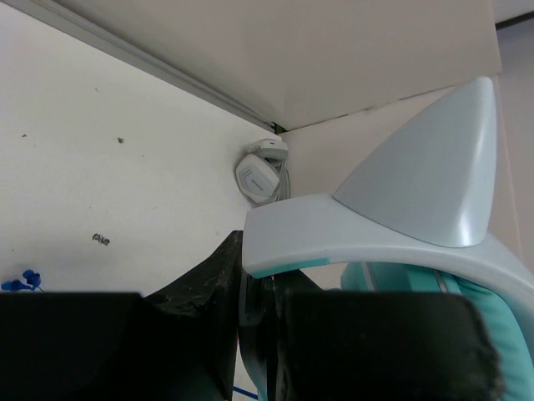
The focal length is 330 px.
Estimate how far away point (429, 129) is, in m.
0.092
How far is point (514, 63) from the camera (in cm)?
67.2
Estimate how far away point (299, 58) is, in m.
0.659
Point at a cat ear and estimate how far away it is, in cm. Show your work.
Position in the image: (425, 185)
Edge pixels: (402, 127), (487, 223)
Size in the image = √((487 − 402)² + (223 − 127)²) = 128 px
True size ≈ 3.8 cm
Depth = focal length × true size / size in the image = 330 × 3.8 / 128 = 9.8 cm
